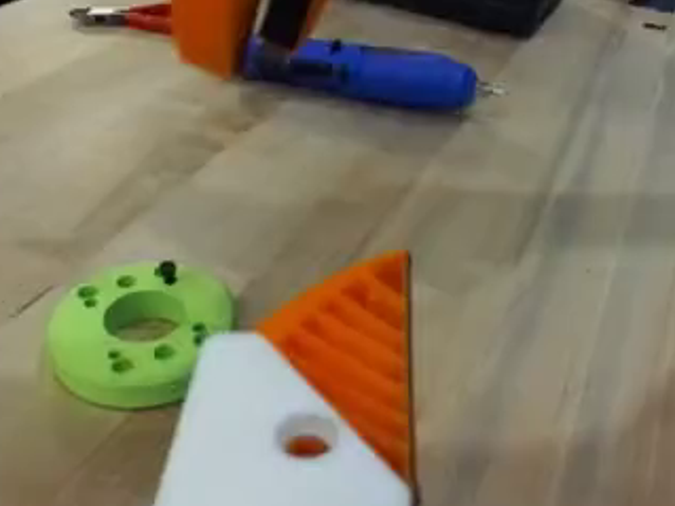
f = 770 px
**does the red-handled pliers at <123, 15> sit closer to the lens than the point at <183, 269> does**
No.

**Farther one, the holder at <94, 354> or the point at <219, 217>?**
point at <219, 217>

**Depth to the point at <265, 354>, please. Measure in centimeters. Digits only.**
15.1

